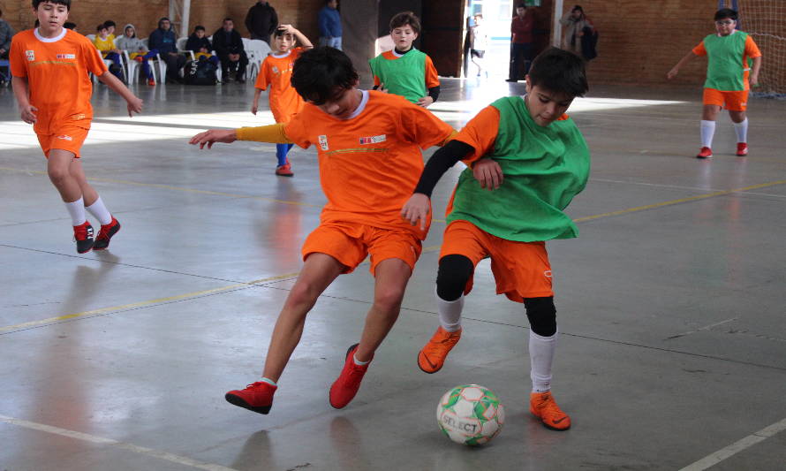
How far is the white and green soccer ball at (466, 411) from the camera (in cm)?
381.1
